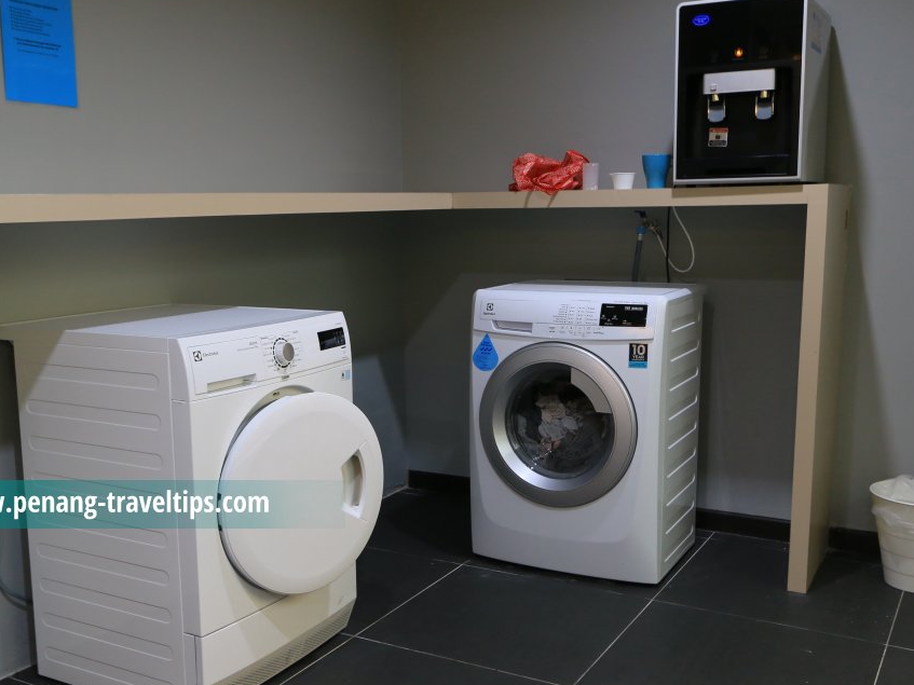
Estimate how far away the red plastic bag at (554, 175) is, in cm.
306.4
